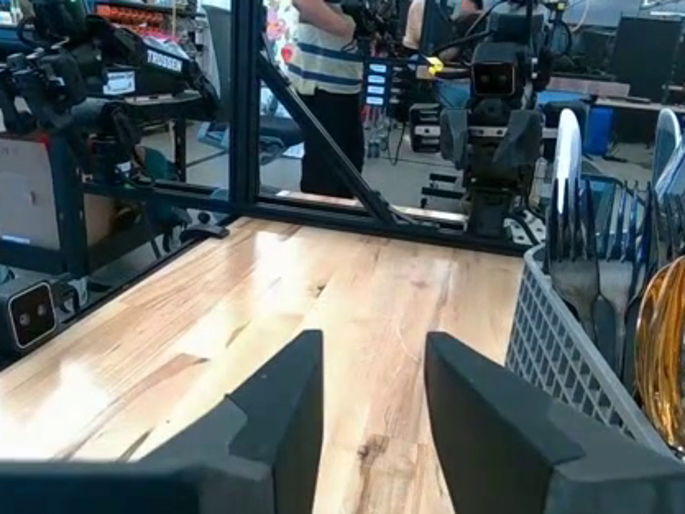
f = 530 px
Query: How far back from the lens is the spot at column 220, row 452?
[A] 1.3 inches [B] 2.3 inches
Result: [B]
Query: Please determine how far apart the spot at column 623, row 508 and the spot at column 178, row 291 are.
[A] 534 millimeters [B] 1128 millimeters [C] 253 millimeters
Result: [A]
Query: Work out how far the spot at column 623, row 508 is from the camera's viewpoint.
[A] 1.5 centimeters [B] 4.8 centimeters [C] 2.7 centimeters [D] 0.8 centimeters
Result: [B]
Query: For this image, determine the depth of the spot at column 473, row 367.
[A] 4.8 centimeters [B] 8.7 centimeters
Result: [B]
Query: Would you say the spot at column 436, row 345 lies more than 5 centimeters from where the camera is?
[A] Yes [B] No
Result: [A]
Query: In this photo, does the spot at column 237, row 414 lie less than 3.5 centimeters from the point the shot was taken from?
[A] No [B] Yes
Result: [A]
